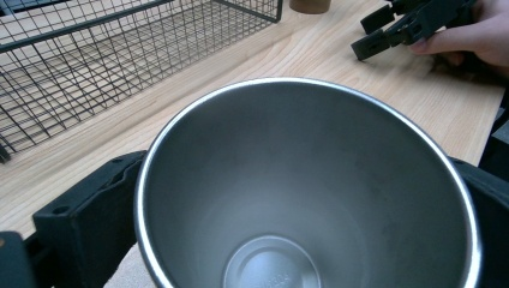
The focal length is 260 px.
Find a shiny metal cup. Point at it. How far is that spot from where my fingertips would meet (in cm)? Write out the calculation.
Where the fingertips would meet: at (278, 159), depth ≈ 11.2 cm
Shiny metal cup: at (303, 193), depth ≈ 11.3 cm
Ahead = object depth - fingertip depth = 11.3 - 11.2 = 0.1 cm
Right of the fingertips ≈ 1.1 cm
Down from the fingertips ≈ 1.5 cm
Total distance = √(ahead² + right² + down²) = √(0.1² + 1.1² + 1.5²) = 1.9 cm
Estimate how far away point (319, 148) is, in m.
0.094
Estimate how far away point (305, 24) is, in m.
0.397
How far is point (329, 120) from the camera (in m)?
0.086
